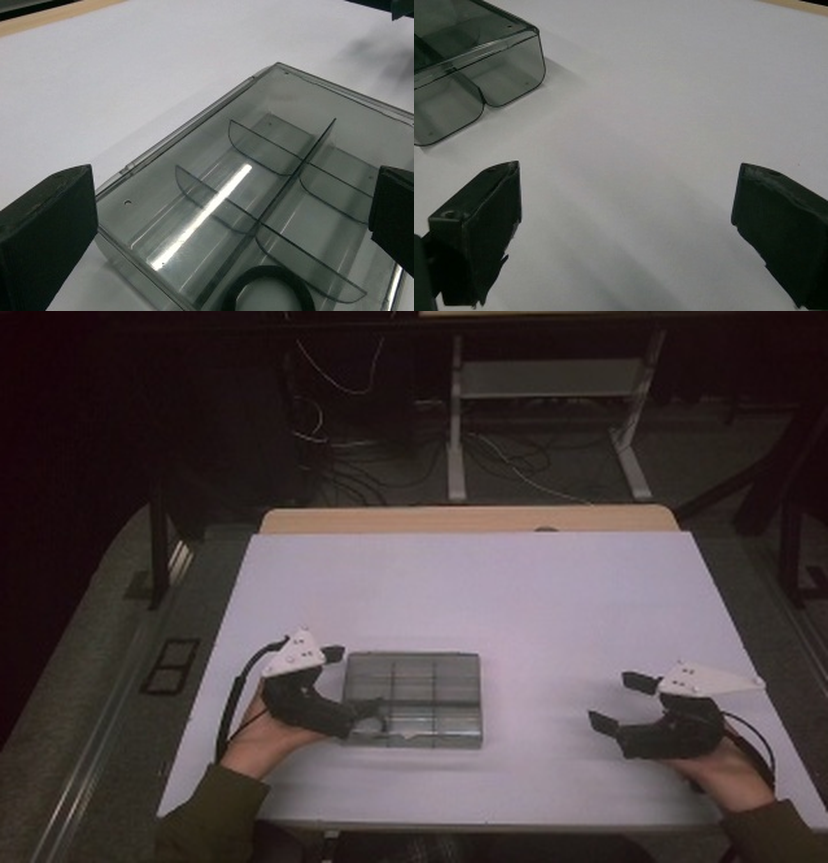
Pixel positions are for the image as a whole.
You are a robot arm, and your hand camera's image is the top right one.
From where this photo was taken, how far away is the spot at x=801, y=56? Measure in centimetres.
27.7 centimetres or so.
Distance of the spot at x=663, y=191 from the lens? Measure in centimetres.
Roughly 17.3 centimetres.
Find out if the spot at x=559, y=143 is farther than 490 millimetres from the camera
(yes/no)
no
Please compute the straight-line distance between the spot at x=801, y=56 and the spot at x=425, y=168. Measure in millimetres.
Best guess: 334 millimetres.
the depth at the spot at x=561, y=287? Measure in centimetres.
It's roughly 13.4 centimetres from the lens.
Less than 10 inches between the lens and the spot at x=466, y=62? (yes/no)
yes
